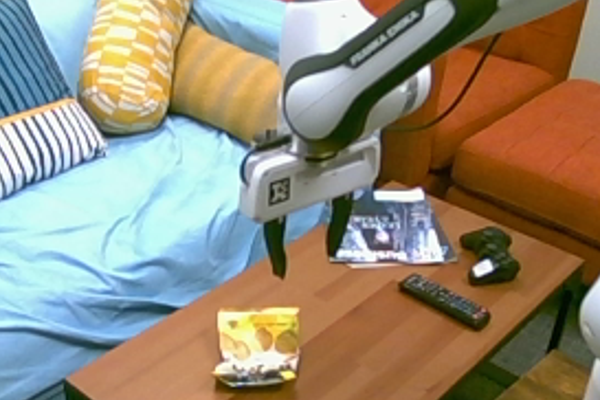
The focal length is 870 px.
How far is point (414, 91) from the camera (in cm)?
91.9
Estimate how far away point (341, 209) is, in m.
1.124
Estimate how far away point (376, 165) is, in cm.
111.5
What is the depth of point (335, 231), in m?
1.148
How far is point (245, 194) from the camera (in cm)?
103.5
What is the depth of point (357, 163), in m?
1.092
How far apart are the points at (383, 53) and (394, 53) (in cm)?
1.1
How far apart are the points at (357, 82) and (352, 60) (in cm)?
2.1
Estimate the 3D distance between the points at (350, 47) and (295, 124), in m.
0.101
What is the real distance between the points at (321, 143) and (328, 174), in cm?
18.3
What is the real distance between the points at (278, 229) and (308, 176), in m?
0.076
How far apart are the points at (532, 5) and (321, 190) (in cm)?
37.9
